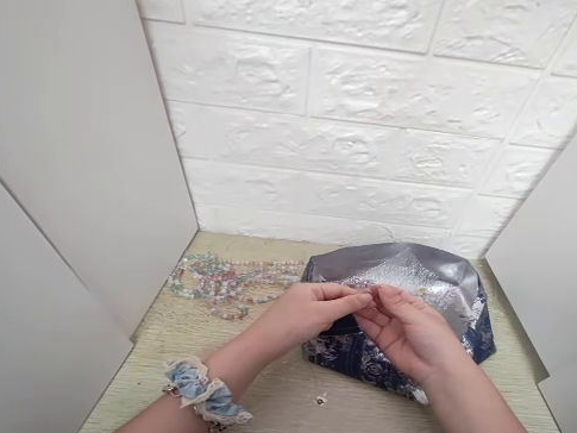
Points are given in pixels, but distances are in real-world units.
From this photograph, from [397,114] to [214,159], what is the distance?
20.0 centimetres

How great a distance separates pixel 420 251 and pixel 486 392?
224 mm

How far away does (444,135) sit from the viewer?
389mm

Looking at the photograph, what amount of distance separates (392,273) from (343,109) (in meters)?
0.234

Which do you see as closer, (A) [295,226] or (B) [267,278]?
(B) [267,278]

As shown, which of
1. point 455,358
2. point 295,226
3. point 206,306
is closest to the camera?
point 455,358

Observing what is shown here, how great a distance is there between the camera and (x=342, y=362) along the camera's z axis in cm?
31.7

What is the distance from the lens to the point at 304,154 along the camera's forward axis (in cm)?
42.8

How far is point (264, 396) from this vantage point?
0.988 feet

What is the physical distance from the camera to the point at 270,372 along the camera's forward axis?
324mm

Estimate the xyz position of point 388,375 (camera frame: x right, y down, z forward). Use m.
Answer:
(0.086, 0.183, 0.296)

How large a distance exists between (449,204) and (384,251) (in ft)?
0.354

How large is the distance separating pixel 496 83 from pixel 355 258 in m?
0.252

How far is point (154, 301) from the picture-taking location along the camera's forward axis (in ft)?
1.331

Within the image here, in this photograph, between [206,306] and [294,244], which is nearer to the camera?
[206,306]

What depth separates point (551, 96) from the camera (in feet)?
1.143

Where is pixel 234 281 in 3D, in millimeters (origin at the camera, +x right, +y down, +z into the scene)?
(-62, 98, 429)

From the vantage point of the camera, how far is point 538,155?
1.270ft

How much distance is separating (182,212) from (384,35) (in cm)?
30.0

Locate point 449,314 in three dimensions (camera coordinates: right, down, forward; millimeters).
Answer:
(183, 146, 397)

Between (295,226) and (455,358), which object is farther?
(295,226)

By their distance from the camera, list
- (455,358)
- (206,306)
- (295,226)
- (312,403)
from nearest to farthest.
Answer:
1. (455,358)
2. (312,403)
3. (206,306)
4. (295,226)

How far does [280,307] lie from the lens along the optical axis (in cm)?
28.5
